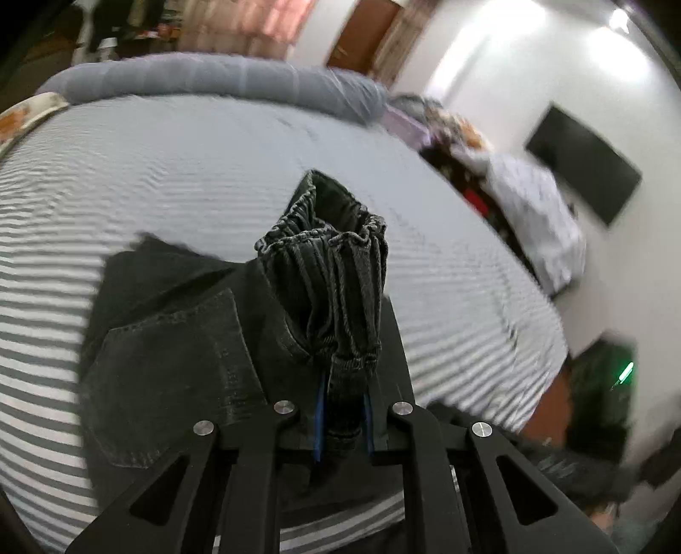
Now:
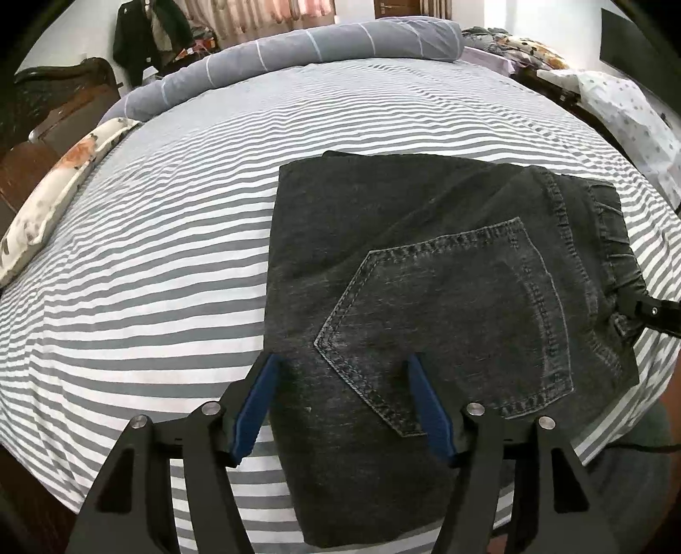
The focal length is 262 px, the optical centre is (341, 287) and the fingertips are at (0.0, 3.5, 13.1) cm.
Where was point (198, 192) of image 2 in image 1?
[70, 245]
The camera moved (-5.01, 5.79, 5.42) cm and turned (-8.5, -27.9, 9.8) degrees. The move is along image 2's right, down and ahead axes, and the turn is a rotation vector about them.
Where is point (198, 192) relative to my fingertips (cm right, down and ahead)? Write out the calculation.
In image 1: (70, 245)
Lens distortion: too large to triangulate
Depth ≈ 22.5 cm
Right of the camera ≈ -14.5 cm
Down from the camera ≈ -9.6 cm
Offset = (right, down, depth) - fingertips = (-14.5, -9.6, 22.5) - (0.0, 3.5, 13.1) = (-14.5, -13.1, 9.4) cm
Between the fingers? no
